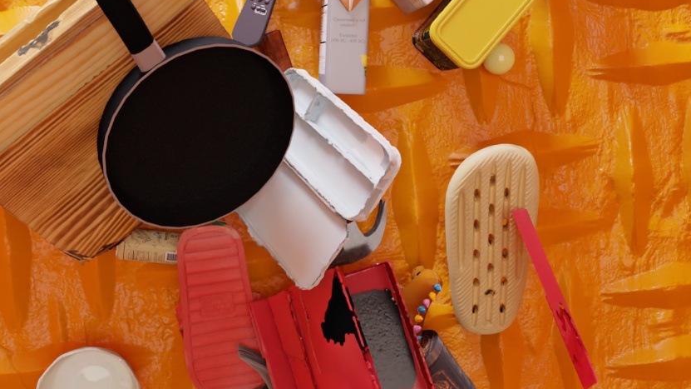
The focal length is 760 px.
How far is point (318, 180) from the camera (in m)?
0.836
